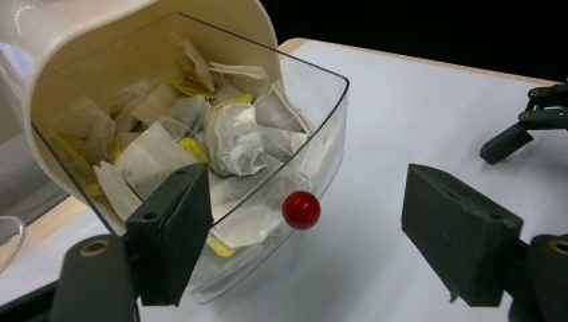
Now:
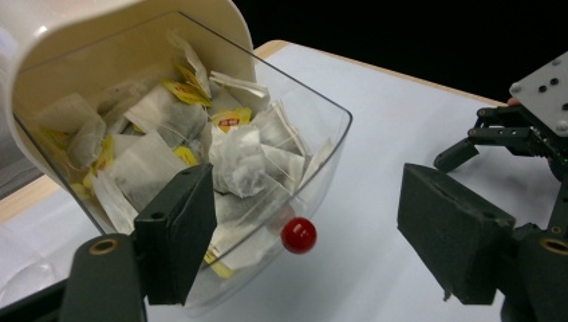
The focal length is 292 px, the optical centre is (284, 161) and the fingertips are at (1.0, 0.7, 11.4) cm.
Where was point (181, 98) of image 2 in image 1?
[183, 92]
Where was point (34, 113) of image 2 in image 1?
[50, 120]
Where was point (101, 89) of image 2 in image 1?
[111, 92]
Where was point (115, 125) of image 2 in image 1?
[125, 124]
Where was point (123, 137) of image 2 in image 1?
[132, 134]
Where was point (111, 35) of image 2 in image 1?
[119, 38]
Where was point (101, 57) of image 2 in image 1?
[109, 60]
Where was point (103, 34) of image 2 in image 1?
[112, 38]
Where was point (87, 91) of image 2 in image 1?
[98, 95]
